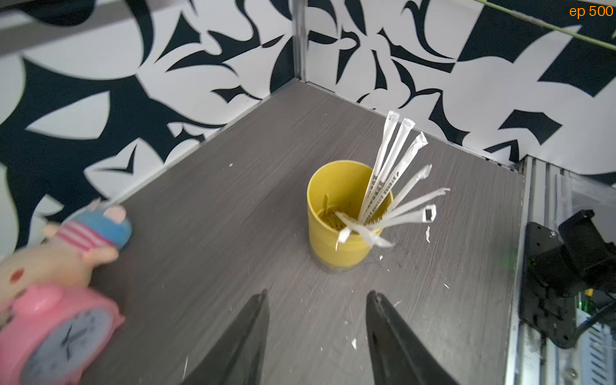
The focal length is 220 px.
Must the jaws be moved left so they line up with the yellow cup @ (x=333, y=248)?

Nope

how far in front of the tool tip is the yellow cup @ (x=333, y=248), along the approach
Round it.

Approximately 0.16 m.

